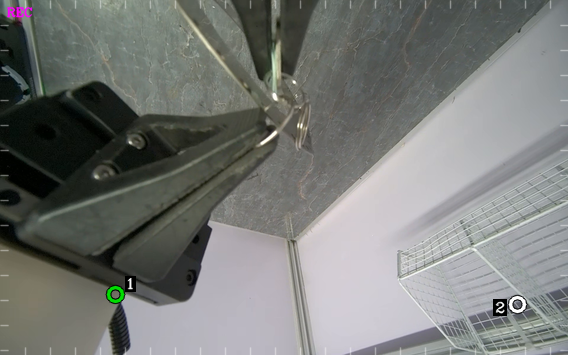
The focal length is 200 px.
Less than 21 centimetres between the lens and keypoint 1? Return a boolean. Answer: True
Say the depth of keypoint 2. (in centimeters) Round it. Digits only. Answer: 30
